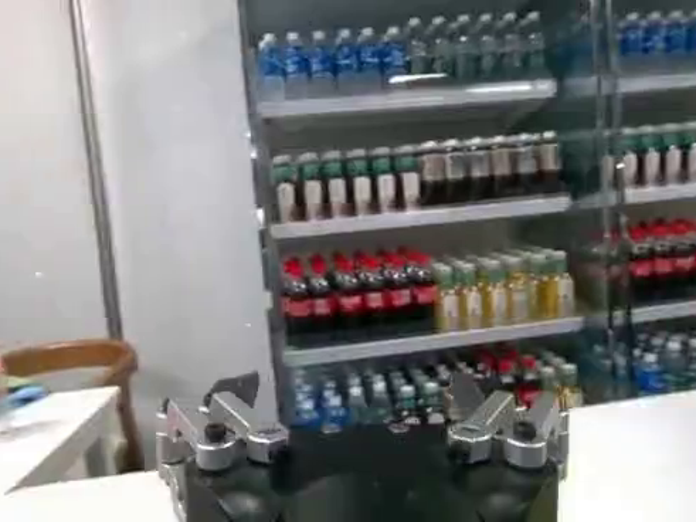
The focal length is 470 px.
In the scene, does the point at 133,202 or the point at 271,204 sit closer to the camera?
the point at 271,204

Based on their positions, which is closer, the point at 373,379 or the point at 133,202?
the point at 373,379

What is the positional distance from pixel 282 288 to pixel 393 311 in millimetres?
328

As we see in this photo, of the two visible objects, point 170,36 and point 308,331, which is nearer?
point 308,331

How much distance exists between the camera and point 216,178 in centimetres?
179.3

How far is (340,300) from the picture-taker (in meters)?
1.331

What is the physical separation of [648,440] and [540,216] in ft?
3.787

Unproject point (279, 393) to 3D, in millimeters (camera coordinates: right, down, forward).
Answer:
(-178, 345, 1208)

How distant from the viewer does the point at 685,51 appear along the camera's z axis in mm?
1496

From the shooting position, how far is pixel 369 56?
1343mm

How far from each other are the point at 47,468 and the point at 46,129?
1.538 m

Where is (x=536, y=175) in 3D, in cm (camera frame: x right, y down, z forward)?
(56.6, -25.8, 143.5)

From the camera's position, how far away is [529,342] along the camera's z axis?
1607 millimetres

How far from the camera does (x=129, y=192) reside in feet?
5.797

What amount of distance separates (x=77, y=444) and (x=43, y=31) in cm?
167.6

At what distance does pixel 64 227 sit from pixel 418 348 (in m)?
1.409

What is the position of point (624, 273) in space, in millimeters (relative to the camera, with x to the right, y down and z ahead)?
(763, 34, 1321)

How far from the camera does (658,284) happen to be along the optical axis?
1.498 metres

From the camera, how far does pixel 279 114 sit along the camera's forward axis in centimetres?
130.3

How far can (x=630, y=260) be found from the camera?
1322 millimetres

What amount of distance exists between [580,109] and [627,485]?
1160mm
